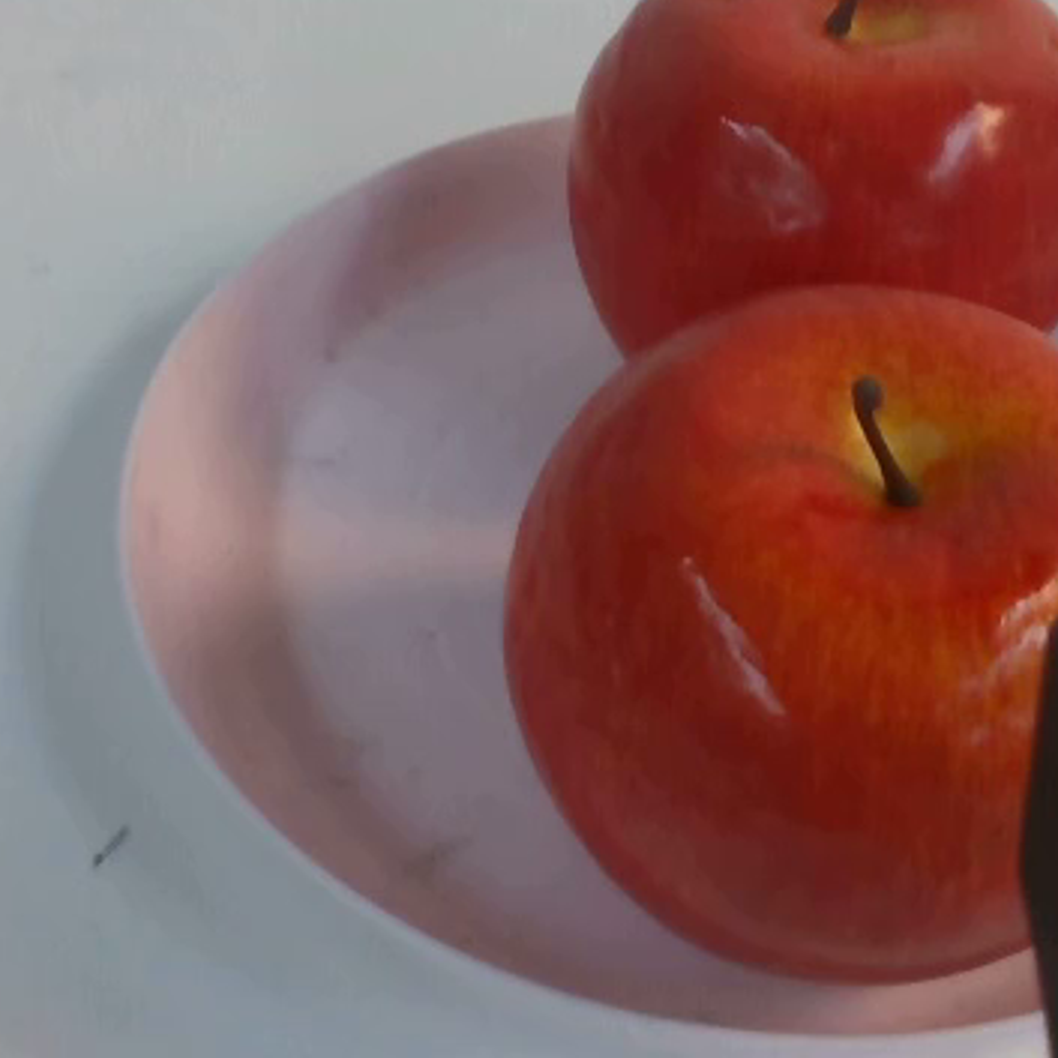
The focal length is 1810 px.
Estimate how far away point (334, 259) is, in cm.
31.0
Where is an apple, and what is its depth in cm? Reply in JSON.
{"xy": [786, 600], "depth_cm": 18.2}
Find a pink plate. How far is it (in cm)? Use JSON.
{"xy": [355, 415], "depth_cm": 29.6}
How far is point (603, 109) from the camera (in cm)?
26.0
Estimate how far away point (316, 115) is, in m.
0.365
